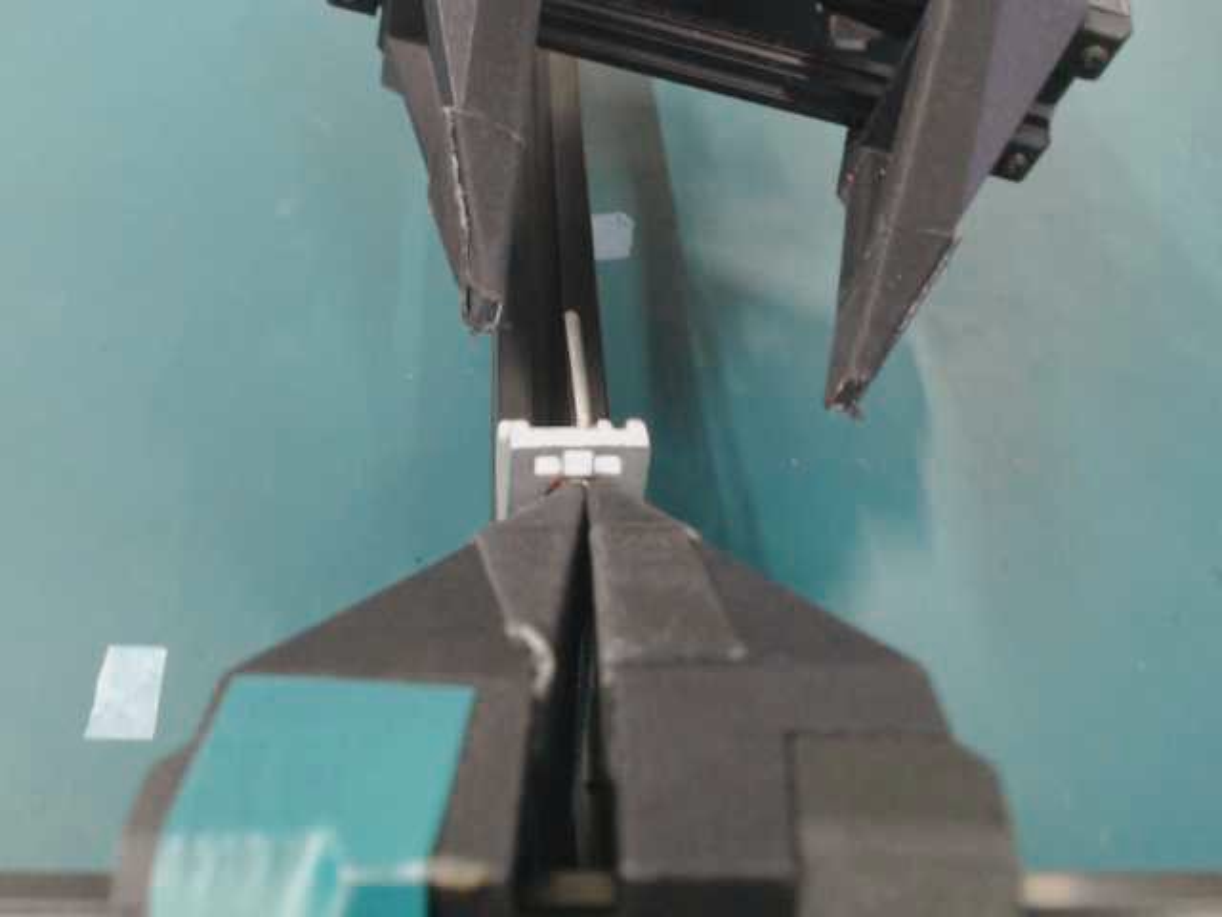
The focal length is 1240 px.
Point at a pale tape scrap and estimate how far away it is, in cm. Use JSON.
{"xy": [126, 692], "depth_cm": 20.7}
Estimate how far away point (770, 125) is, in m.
0.349
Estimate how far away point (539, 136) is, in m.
0.268
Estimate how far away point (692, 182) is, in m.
0.326
